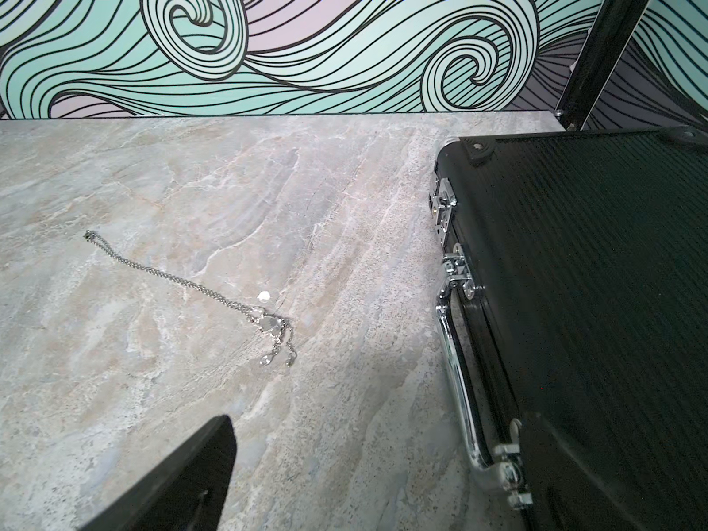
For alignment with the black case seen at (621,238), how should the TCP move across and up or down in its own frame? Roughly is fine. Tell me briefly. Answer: Move the gripper 5 in right and 1 in up.
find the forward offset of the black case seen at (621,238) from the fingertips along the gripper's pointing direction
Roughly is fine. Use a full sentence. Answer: Along the tool axis, the black case seen at (621,238) sits beyond the tool tip by 4 in.
